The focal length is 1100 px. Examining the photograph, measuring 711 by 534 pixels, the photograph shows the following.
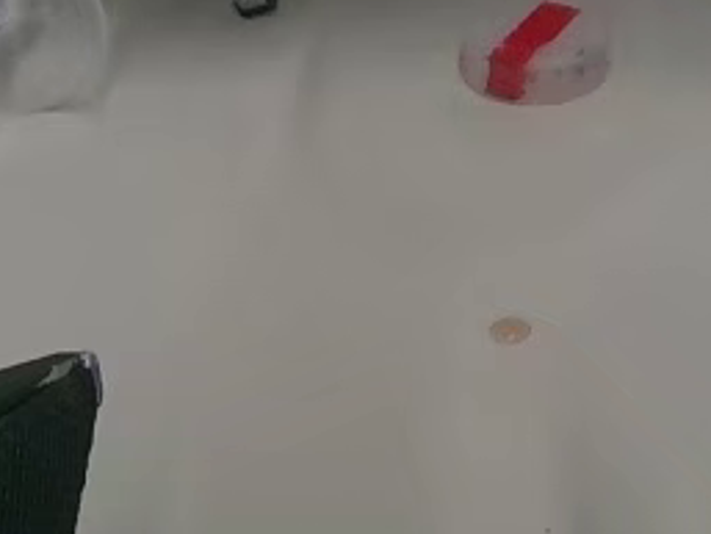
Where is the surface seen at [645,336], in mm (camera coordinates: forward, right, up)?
(226, 60, -15)

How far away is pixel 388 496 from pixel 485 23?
0.168 m

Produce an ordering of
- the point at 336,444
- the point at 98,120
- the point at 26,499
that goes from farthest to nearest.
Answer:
the point at 98,120 > the point at 336,444 > the point at 26,499

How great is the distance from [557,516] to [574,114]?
124 millimetres

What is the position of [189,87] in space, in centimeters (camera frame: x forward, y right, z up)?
(30.7, -4.5, 4.9)

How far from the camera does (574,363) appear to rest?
22.1cm

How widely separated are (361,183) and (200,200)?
0.039 m

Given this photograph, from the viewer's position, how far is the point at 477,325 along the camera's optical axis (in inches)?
9.15

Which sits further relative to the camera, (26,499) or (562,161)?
(562,161)

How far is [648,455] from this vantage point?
20.2 cm

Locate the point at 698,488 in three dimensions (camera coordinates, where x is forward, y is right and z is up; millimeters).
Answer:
(196, 62, -40)

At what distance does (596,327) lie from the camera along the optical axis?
228mm

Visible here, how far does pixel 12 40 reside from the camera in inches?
12.35

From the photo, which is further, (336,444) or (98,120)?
(98,120)

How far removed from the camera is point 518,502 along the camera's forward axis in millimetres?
197

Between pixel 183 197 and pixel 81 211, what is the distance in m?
0.025

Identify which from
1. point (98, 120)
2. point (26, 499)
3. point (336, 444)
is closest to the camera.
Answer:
point (26, 499)

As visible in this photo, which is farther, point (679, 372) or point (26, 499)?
point (679, 372)

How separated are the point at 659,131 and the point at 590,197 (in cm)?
3.2

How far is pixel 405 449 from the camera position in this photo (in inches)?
8.21

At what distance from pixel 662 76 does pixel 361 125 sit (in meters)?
0.082

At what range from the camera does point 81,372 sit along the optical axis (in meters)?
0.099

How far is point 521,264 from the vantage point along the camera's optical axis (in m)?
0.246
